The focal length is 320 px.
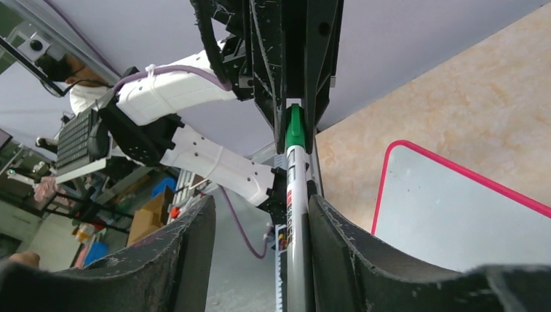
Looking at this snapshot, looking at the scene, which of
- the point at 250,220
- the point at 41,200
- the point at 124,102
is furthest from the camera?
the point at 41,200

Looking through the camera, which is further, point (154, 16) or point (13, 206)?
point (13, 206)

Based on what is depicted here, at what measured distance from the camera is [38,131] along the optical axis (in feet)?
10.334

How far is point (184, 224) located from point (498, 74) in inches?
26.71

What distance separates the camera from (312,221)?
123mm

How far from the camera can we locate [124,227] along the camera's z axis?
3.086 m

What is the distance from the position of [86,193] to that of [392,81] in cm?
316.0

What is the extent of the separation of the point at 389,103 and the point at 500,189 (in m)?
0.512

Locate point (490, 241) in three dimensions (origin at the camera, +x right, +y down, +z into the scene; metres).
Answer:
(0.173, 0.069, 0.253)

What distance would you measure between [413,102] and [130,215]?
120.06 inches

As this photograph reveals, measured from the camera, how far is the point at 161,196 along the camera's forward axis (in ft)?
8.076

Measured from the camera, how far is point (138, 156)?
1.623 ft

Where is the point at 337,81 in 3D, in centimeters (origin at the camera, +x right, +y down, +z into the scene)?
(15.4, -18.5, 78.7)

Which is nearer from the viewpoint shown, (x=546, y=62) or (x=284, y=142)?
(x=284, y=142)

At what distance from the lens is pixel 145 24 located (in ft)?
2.232

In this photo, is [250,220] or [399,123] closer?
[399,123]

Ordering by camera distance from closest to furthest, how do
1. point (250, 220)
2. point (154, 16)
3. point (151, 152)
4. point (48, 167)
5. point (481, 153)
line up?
1. point (151, 152)
2. point (481, 153)
3. point (154, 16)
4. point (250, 220)
5. point (48, 167)

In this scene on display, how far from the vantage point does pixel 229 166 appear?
54.4 centimetres

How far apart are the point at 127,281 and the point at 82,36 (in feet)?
2.704

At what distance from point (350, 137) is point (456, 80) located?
0.244 meters

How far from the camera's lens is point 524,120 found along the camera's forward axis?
0.505 meters

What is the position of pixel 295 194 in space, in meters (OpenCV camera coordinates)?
(0.010, 0.019, 0.152)

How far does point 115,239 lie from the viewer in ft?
10.111
